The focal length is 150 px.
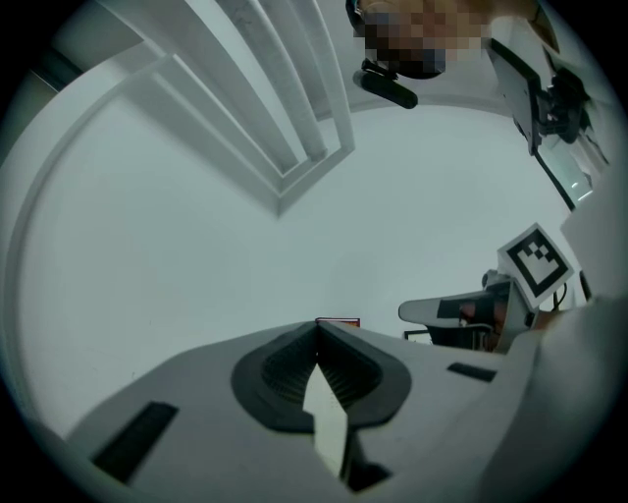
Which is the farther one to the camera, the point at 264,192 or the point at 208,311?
the point at 264,192

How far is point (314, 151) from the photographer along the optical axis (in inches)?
31.77

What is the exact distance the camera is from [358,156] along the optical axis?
768 millimetres

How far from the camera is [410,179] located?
62.8cm

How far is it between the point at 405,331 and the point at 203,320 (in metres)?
0.72

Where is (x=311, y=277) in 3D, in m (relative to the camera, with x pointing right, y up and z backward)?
(-0.007, -0.126, -0.689)

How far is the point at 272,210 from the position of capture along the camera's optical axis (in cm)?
79.4

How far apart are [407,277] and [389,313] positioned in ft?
0.55

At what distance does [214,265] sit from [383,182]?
83.0 cm

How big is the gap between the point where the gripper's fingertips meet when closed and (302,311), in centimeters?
60.1

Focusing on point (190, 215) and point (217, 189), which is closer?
point (190, 215)

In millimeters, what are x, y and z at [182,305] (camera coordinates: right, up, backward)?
(-351, -146, -308)

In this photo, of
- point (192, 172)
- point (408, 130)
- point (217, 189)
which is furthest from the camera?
point (408, 130)

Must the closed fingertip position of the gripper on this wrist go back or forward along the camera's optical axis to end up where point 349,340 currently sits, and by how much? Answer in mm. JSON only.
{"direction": "back", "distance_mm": 30}

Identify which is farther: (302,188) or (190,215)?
(302,188)

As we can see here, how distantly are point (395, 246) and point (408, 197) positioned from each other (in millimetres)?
253

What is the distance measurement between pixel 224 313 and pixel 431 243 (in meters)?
0.85

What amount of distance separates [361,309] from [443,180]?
0.75 m

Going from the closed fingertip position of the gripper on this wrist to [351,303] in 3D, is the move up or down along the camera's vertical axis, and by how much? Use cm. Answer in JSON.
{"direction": "down", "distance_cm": 16.9}

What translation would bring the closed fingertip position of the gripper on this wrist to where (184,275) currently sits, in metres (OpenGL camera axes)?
(-0.361, -0.015, -0.222)

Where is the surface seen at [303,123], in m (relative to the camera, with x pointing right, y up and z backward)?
(-0.048, 0.660, -0.626)

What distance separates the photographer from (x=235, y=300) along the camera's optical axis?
49.7cm

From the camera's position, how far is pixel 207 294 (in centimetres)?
39.3

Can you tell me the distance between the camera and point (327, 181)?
2.616ft

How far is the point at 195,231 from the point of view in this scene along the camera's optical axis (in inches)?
14.84

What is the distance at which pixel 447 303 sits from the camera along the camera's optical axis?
0.376ft

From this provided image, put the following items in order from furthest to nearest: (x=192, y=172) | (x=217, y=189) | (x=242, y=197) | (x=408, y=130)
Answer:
(x=408, y=130) > (x=242, y=197) > (x=217, y=189) > (x=192, y=172)
